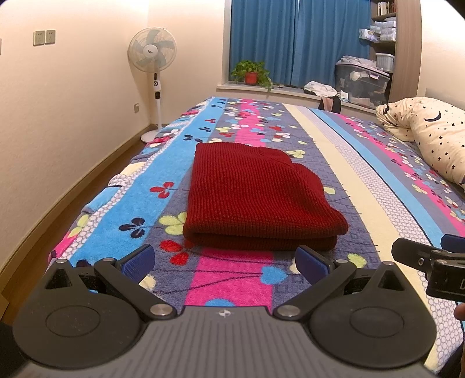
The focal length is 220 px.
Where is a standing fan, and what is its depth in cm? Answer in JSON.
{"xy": [155, 70], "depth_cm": 167.6}
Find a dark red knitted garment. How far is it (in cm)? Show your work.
Pixel: (256, 194)
Opposite edges: (189, 191), (332, 207)
Span in the image = sqrt((332 - 189)**2 + (207 - 191)**2) = 144 px
Real span ~ 24.8 cm
Distance = focal length * real span / span in the image = 220 * 24.8 / 144 = 37.9 cm
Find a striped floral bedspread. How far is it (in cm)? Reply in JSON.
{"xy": [357, 162], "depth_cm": 69.9}
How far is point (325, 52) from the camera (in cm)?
209.3
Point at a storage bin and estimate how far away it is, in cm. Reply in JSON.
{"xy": [361, 81], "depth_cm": 176.9}
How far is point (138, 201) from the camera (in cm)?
42.8
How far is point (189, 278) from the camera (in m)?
0.287
